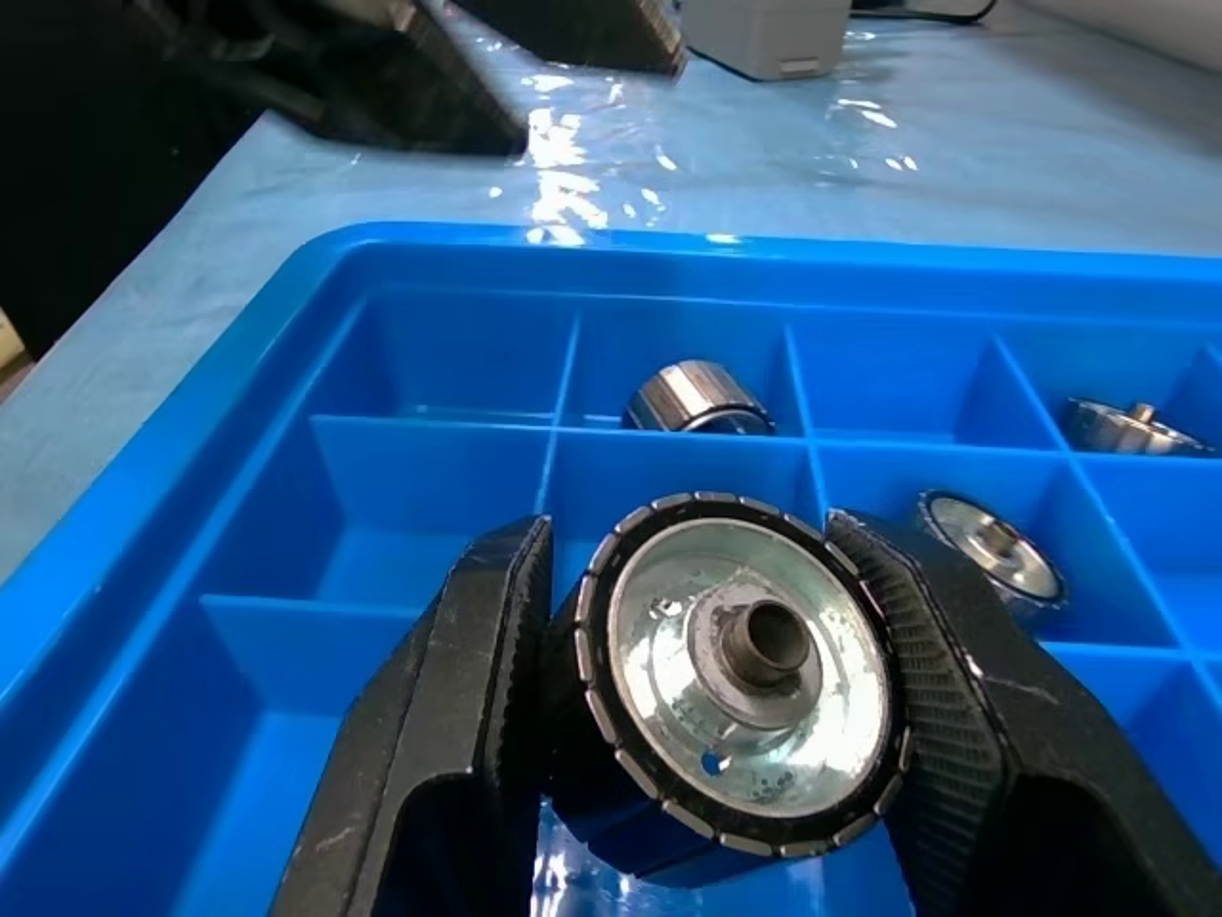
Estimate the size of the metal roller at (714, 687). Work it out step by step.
Physical size ≈ 3.8 cm
Edges: (677, 495), (749, 868)
Size in the image = √((749 − 677)² + (868 − 495)²) = 380 px
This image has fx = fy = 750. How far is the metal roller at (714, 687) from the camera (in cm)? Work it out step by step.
Distance = focal length × physical size ÷ size in the image = 750 × 3.8 ÷ 380 = 7.5 cm
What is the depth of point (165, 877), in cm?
11.7
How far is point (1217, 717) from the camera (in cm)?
12.0
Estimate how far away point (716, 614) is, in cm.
7.6
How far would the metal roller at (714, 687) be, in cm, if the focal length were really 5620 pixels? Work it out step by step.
Distance = focal length × physical size ÷ size in the image = 5620 × 3.8 ÷ 380 = 56.2 cm
